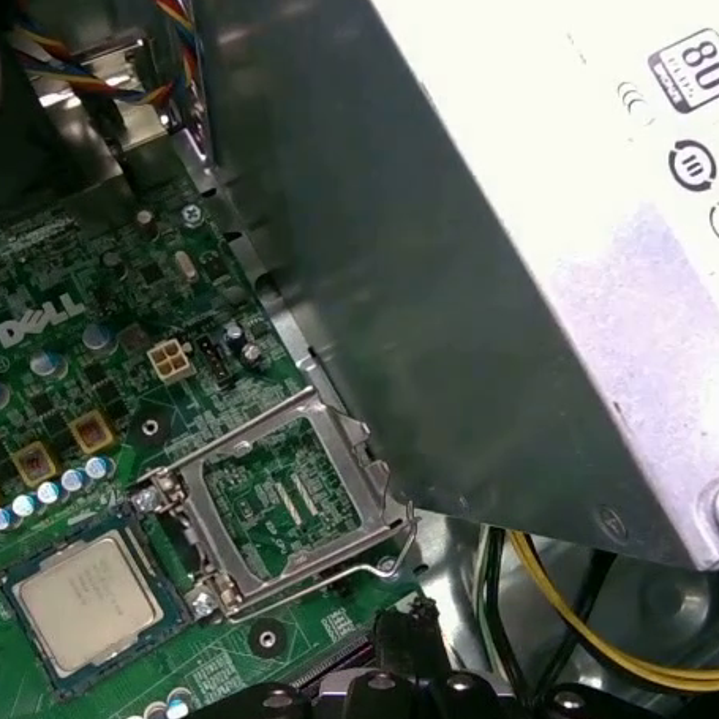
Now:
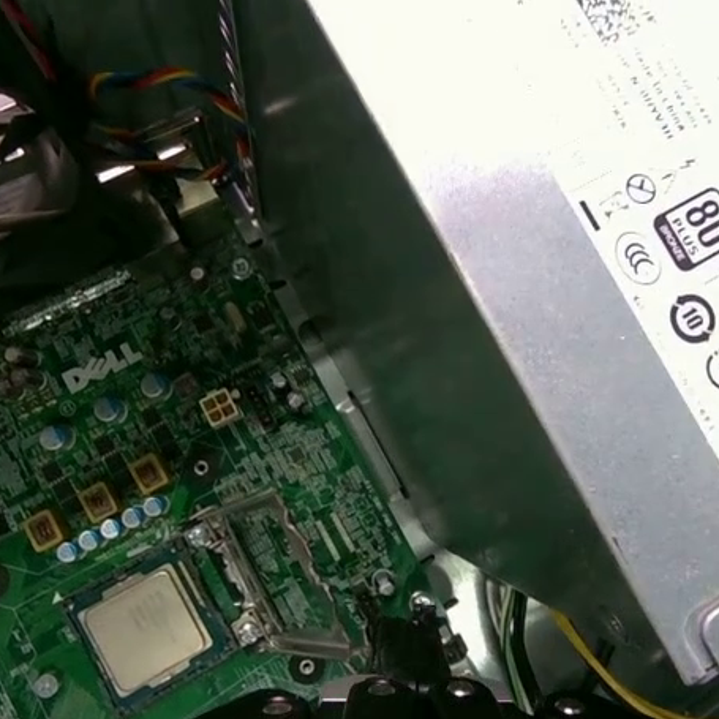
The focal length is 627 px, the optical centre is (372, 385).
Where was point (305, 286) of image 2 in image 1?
[263, 238]
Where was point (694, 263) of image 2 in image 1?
[692, 106]
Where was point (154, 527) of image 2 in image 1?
[98, 491]
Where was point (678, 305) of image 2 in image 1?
[677, 150]
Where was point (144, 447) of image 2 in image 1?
[87, 405]
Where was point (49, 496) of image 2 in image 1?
out of view
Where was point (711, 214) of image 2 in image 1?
[709, 55]
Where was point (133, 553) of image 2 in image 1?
[75, 521]
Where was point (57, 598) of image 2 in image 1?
out of view
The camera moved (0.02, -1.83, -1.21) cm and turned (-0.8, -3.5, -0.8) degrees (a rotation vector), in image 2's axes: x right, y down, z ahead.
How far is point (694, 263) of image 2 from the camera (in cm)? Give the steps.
In image 1: (692, 106)
Lens distortion: small
With the camera's turn undone = (692, 106) rotated by (0.8, 3.5, 0.8) degrees = (748, 91)
Parallax in y = 91 - 263 = -172 px
Pixels from centre = 91 - 385 = -294 px
Depth = (focal length * move down - pixels from centre * move ahead) / parallax = (627 * (-1.83) - (-294) * (-1.21)) / (-172) = (-1147.41 - 355.74) / (-172) = -1503.15 / (-172) = 8.7 cm
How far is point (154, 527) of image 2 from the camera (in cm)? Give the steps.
In image 1: (98, 491)
Lens distortion: small
With the camera's turn undone = (98, 491) rotated by (0.8, 3.5, 0.8) degrees = (142, 476)
Parallax in y = 476 - 527 = -51 px
Pixels from centre = 476 - 385 = 91 px
Depth = (focal length * move down - pixels from centre * move ahead) / parallax = (627 * (-1.83) - 91 * (-1.21)) / (-51) = (-1147.41 - (-110.11)) / (-51) = -1037.3 / (-51) = 20.3 cm
